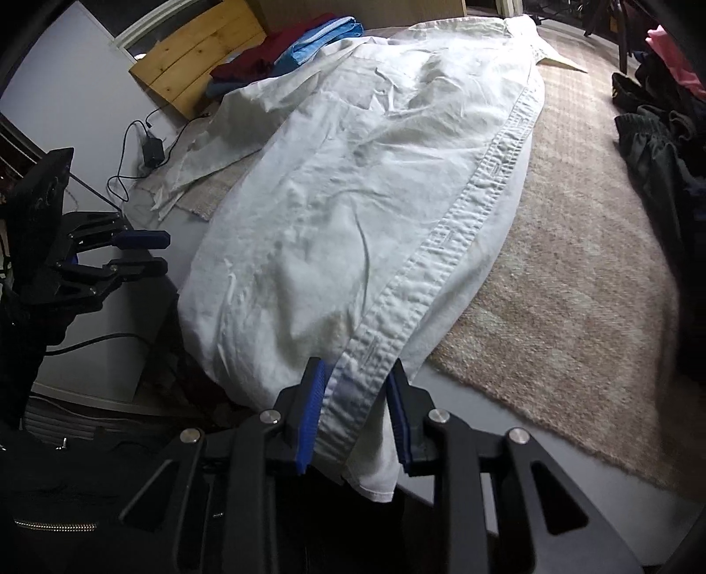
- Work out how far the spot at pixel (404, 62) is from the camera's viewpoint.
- 0.199 m.
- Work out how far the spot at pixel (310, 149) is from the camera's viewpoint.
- 0.183 m.
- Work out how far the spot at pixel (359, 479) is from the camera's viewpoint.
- 0.117 m.
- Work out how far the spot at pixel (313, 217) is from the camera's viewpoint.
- 0.163 m.
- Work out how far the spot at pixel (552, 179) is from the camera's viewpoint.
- 0.143 m.
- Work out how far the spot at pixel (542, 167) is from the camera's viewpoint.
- 0.149 m.
